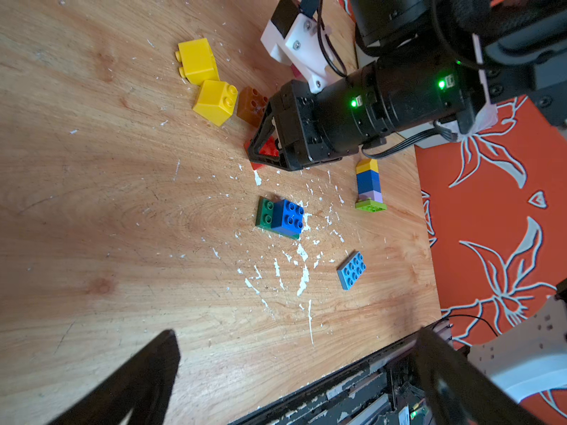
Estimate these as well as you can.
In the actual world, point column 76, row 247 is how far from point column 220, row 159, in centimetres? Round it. 14 centimetres.
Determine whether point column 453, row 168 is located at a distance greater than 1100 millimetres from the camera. Nope.
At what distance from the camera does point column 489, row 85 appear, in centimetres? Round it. 14 centimetres.
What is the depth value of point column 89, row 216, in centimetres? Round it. 18 centimetres.
